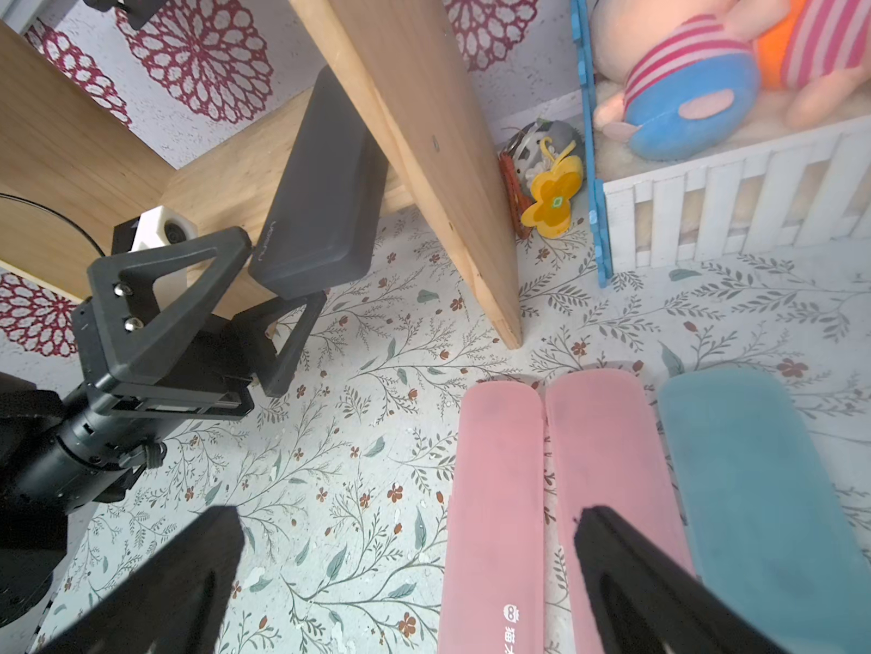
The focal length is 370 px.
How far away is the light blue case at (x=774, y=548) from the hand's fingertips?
It's 268 millimetres.
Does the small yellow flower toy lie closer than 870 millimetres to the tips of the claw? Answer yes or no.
yes
